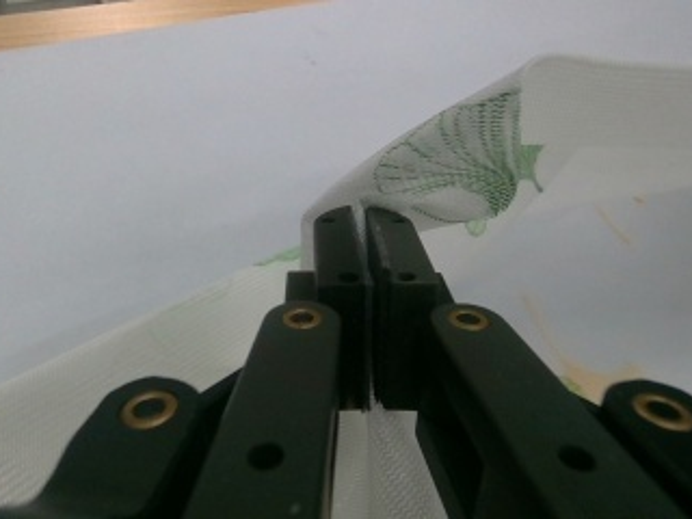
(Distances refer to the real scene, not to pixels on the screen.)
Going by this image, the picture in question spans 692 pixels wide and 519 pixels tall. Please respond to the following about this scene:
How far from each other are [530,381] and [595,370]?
0.428 ft

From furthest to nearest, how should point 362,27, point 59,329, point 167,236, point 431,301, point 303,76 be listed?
point 362,27 > point 303,76 > point 167,236 > point 59,329 > point 431,301

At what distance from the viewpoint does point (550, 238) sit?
21.0 cm

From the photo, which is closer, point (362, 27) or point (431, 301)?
point (431, 301)

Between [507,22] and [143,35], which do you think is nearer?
[143,35]

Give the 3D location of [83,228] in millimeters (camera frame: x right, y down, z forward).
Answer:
(-95, -11, 164)

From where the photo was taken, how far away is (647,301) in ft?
0.656

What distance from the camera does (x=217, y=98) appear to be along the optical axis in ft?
0.710

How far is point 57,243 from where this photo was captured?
0.523ft

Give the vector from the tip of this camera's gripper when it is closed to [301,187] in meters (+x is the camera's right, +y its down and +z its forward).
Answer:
(-0.024, -0.037, 0.083)

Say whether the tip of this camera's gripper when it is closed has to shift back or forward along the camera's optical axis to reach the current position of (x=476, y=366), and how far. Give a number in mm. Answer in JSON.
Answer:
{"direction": "back", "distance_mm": 47}

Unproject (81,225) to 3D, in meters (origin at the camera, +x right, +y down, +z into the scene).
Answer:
(-0.096, -0.012, 0.165)

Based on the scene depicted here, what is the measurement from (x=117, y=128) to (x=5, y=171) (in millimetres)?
46

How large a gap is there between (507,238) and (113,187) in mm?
162

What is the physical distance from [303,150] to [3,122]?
0.412ft

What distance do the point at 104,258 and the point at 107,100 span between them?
0.085 meters

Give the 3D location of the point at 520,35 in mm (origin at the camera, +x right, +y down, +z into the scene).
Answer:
(119, -154, 326)

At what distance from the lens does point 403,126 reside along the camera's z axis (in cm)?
23.4

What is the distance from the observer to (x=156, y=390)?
0.063 meters

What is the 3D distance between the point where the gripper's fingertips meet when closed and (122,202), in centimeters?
11.3

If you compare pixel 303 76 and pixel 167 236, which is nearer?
pixel 167 236

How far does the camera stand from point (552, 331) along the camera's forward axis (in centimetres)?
18.0

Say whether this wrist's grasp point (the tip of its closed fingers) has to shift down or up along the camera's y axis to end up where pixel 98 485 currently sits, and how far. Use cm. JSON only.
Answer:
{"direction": "down", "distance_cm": 1.8}

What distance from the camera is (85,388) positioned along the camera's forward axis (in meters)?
0.135

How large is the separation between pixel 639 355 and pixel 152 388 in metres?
0.183

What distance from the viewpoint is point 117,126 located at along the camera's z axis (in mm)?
194

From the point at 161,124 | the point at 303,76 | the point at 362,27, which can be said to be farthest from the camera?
the point at 362,27
